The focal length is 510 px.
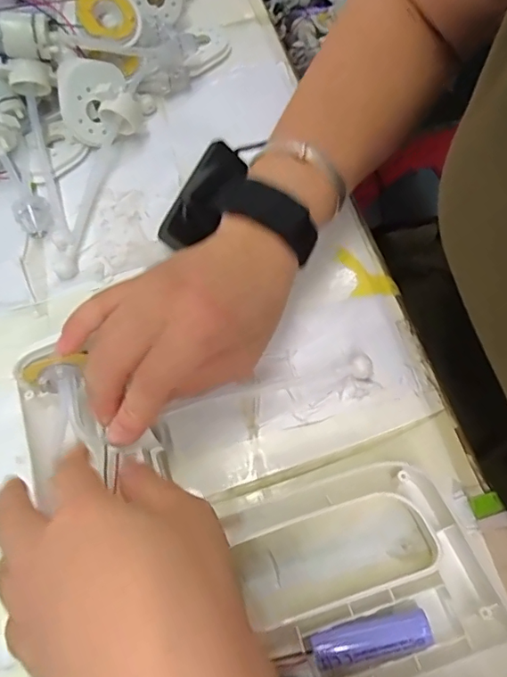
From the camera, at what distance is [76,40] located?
0.352 meters

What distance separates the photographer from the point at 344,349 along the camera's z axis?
0.304 metres

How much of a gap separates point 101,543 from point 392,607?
126 millimetres

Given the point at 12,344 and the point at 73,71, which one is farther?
the point at 73,71

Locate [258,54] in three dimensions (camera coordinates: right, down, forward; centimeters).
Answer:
(0.5, -23.4, 41.3)

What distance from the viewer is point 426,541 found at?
24.7cm

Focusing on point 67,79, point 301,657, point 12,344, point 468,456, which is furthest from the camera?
point 67,79

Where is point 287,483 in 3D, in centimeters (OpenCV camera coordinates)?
(1.9, 7.7, 27.1)

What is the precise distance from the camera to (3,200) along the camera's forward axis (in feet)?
1.204

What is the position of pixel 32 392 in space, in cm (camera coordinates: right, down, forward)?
(-11.9, 2.9, 27.9)

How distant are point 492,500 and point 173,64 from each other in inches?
14.71

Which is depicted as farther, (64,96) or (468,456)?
(64,96)

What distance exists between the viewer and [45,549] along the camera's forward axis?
0.646 ft

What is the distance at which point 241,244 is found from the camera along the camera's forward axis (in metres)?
0.261

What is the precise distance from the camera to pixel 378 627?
0.703ft

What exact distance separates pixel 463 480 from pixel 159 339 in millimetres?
171

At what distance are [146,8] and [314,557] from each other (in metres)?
0.421

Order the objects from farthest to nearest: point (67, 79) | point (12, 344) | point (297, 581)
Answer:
point (67, 79)
point (12, 344)
point (297, 581)

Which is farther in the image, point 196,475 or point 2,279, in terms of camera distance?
point 2,279

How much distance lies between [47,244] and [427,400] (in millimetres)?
263

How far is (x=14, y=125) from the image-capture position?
1.163 feet

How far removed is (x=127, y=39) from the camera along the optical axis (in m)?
0.372

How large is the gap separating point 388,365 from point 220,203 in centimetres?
13.6
